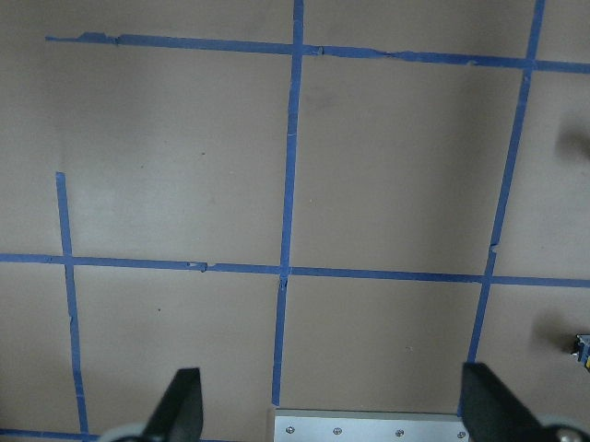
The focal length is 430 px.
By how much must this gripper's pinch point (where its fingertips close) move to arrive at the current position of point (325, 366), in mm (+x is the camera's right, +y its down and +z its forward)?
(21, 125, 373)

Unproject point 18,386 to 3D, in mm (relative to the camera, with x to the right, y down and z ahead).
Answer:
(-353, 211, 531)

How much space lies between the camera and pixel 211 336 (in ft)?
1.698

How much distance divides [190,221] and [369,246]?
0.205 m

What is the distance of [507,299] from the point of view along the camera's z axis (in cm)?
51.3

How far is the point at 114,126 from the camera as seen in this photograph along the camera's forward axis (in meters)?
0.446

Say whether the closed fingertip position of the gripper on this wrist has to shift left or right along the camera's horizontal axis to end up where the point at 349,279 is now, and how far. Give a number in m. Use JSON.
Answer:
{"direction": "right", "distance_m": 0.047}

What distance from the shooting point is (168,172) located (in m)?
0.461

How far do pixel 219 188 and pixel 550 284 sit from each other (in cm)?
40.6

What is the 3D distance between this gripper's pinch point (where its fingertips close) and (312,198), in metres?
0.324

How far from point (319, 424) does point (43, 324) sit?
1.183 ft

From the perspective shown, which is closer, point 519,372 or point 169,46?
point 169,46

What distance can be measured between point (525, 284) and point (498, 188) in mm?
126

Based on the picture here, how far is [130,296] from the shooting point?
500 mm

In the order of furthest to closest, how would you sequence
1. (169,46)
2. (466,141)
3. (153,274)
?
(153,274), (466,141), (169,46)

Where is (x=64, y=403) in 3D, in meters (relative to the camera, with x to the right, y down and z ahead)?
(-0.301, 0.236, 0.539)

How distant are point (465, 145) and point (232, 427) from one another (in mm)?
452

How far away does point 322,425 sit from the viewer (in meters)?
0.547

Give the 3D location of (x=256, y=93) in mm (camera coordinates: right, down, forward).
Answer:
(-45, -130, 441)

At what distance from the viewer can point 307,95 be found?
443 millimetres

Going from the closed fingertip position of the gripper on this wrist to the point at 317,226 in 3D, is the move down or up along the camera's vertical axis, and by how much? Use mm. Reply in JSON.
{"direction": "up", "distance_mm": 50}

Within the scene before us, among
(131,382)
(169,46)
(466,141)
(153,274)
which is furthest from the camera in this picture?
(131,382)

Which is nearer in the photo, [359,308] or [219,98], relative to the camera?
[219,98]

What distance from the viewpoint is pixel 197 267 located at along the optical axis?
49.2 centimetres

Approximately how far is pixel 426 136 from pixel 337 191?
111 mm

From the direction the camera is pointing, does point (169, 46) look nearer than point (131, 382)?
Yes

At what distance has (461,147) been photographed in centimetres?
46.2
